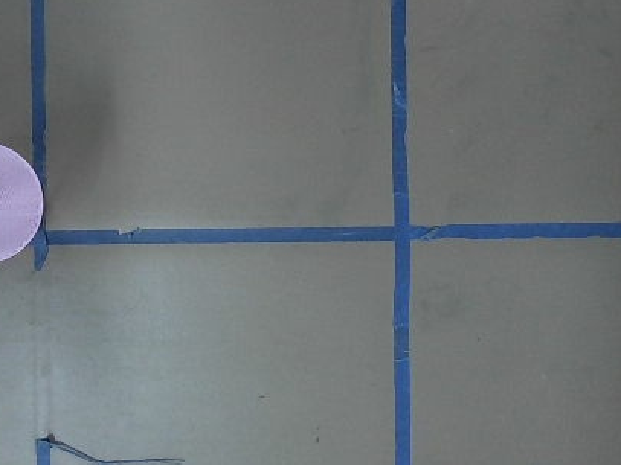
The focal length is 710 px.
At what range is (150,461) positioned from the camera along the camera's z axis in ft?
1.58

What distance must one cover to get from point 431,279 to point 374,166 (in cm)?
8.4

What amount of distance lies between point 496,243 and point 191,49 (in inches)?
9.46

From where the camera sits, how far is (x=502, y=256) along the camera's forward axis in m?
0.48

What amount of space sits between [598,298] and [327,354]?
0.18 m

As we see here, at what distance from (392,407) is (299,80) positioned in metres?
0.23

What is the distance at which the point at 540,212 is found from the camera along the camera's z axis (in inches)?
18.82

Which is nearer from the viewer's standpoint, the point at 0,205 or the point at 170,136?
the point at 0,205

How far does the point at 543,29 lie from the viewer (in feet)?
1.56

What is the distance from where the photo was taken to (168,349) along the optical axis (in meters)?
0.48

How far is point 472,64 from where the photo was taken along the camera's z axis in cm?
47.5

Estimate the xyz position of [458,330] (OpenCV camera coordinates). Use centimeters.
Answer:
(9.7, 6.5, 48.0)

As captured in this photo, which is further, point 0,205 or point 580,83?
point 580,83

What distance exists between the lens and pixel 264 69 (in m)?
0.47

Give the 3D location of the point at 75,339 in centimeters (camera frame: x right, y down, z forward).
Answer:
(-16.2, 7.4, 48.0)

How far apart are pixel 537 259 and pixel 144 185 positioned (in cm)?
26.6

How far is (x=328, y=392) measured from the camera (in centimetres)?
48.1

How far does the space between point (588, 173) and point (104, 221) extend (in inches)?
12.67

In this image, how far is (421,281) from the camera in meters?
0.48

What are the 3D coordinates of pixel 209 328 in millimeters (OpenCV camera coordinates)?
(-69, 66, 480)

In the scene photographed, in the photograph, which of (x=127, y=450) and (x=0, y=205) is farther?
(x=127, y=450)
